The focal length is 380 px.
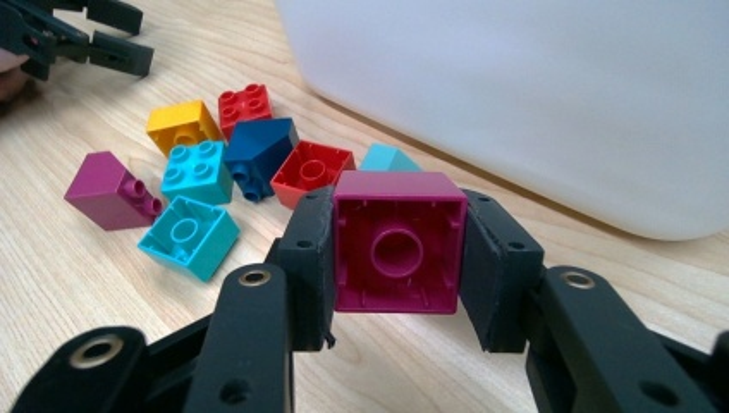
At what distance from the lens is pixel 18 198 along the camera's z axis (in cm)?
23.7

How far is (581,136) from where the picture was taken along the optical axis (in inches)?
5.38

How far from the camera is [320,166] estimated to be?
18.9 cm

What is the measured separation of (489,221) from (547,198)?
0.380 ft

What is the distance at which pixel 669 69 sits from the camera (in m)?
0.103

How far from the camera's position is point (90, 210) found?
0.193 meters

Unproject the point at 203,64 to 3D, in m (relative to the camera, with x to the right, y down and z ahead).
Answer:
(-0.129, -0.114, 0.301)

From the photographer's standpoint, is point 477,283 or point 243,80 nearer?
point 477,283

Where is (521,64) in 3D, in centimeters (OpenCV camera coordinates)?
(5.5, -5.0, 13.0)

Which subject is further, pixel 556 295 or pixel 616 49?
pixel 616 49

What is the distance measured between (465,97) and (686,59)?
0.074m

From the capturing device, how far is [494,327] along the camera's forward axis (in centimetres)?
7.7

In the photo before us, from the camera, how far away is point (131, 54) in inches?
11.05

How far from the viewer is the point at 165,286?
0.603 feet

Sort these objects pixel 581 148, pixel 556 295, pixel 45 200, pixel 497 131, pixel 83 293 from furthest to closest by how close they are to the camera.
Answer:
pixel 45 200
pixel 83 293
pixel 497 131
pixel 581 148
pixel 556 295

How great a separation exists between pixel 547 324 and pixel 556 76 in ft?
0.305

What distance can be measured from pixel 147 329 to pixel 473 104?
0.178 metres
